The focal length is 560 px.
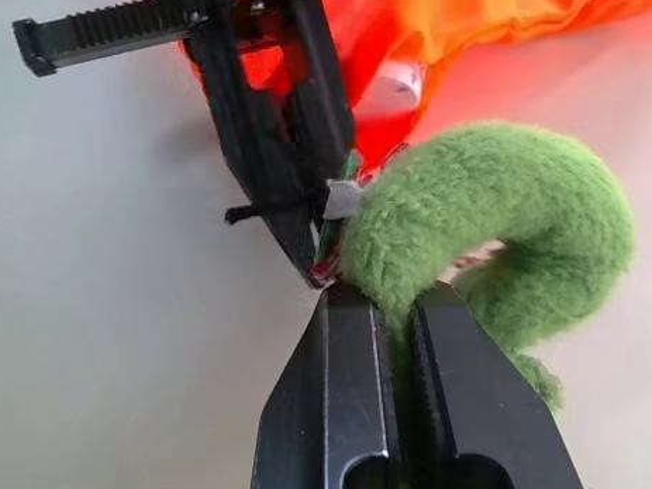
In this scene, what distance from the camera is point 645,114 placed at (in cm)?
18.3

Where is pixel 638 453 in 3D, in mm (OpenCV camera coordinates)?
(80, 53, 140)

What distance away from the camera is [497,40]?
199 mm

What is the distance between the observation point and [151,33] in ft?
0.472

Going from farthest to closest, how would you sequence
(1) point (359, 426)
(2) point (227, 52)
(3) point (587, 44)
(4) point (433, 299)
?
(3) point (587, 44), (2) point (227, 52), (4) point (433, 299), (1) point (359, 426)

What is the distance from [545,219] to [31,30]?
127 mm

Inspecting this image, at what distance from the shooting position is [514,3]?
6.91 inches

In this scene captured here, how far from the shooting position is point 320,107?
0.445ft

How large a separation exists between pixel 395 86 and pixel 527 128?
74mm

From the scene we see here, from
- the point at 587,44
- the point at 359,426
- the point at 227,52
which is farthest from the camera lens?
the point at 587,44

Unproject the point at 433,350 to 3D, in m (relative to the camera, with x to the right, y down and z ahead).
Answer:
(0.014, 0.013, 0.070)

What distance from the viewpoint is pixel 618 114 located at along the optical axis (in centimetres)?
18.4

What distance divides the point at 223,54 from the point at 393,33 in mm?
49

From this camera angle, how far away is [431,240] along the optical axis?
82mm

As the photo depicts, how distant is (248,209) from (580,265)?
78 millimetres

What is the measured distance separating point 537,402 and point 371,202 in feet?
0.119

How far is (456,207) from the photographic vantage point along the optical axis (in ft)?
0.272

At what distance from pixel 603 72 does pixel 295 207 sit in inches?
5.02

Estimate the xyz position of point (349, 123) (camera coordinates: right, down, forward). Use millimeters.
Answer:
(6, -30, 141)

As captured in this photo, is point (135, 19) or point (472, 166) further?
point (135, 19)

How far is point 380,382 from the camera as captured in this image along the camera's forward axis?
64 millimetres

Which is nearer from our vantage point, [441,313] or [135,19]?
[441,313]
